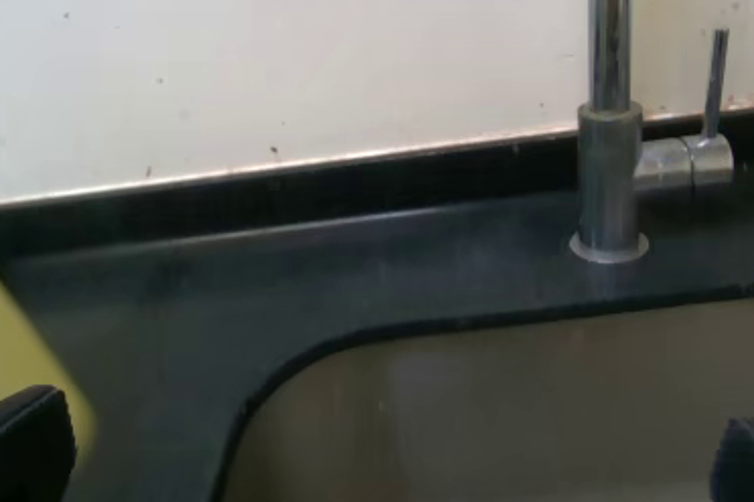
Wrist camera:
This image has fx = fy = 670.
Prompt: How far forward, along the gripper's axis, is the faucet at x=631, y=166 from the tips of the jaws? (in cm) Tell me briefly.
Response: 29.1cm in the pointing direction.

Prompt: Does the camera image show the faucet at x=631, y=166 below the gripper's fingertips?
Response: No.

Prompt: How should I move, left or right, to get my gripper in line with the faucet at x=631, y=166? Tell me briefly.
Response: Right, as far as I can tell.

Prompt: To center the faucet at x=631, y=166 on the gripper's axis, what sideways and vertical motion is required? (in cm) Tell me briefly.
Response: It's 13.6cm right and 9.1cm down in the gripper's frame.

